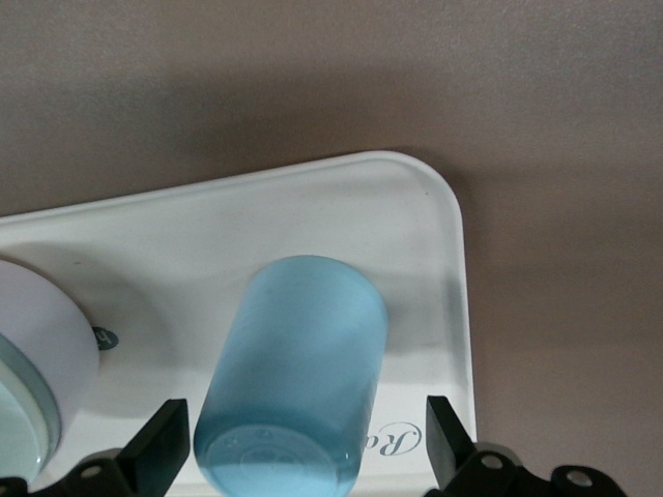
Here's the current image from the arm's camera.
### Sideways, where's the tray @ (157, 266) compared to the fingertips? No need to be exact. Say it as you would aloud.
Left: eight centimetres

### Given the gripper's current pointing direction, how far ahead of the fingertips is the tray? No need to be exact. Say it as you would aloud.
Four centimetres

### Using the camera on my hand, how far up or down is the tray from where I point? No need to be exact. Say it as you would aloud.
Up: five centimetres

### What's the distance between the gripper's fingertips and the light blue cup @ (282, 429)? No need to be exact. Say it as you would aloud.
Five centimetres

